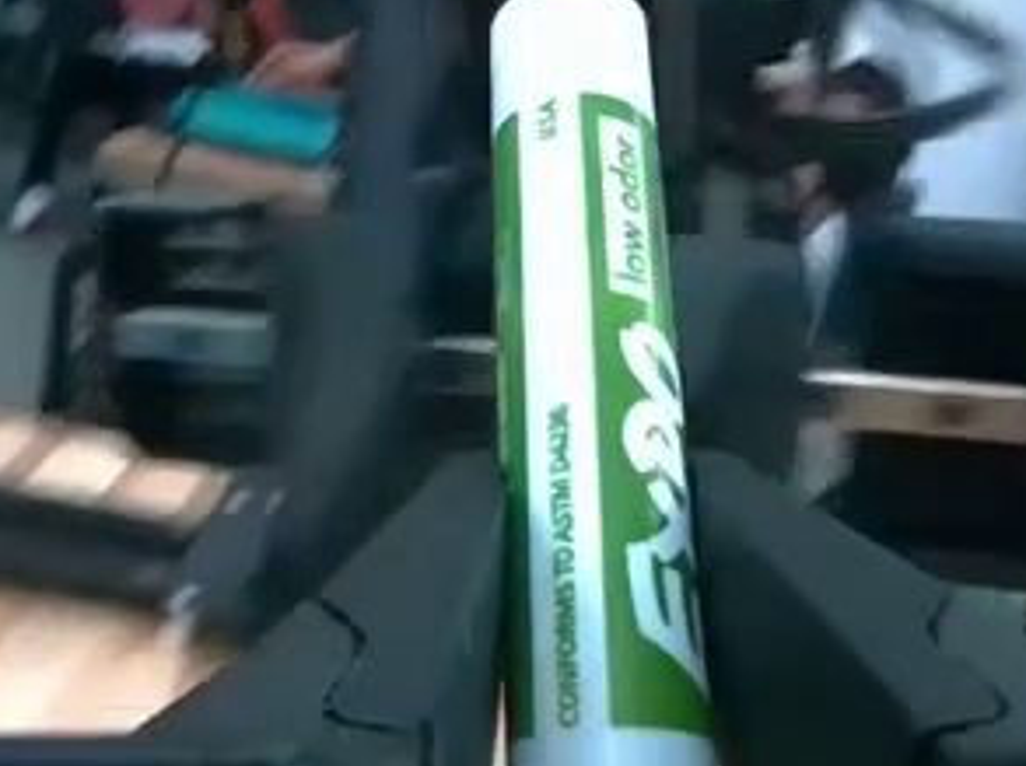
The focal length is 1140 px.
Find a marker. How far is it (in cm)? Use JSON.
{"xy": [611, 760], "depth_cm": 8.4}
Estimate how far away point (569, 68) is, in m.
0.117
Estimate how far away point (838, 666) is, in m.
0.070
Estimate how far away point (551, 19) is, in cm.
12.1
